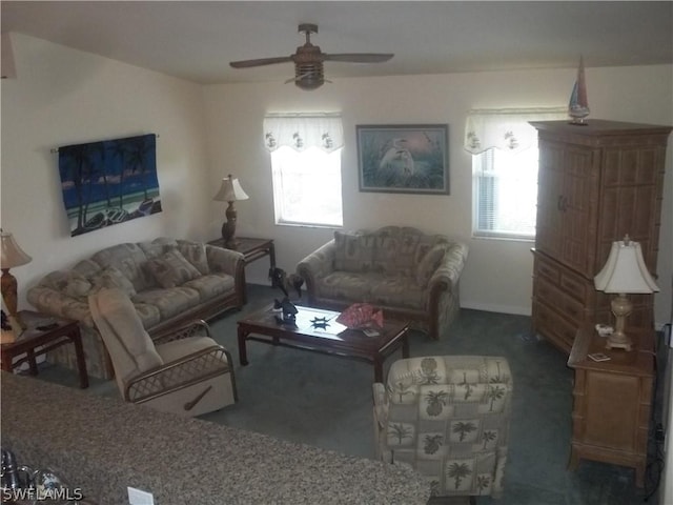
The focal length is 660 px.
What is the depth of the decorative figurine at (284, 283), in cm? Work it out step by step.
Opposite edges: (268, 277), (302, 289)
True size ~ 32.1 cm
Size in pixels = sqrt((302 - 268)**2 + (289 - 277)**2) = 36 px
Distance from the camera = focal length * true size / size in pixels = 660 * 32.1 / 36 = 588.5 cm
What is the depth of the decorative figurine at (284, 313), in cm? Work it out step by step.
Opposite edges: (286, 297), (286, 325)
True size ~ 24.1 cm
Size in pixels = 325 - 297 = 28 px
Distance from the camera = focal length * true size / size in pixels = 660 * 24.1 / 28 = 568.1 cm
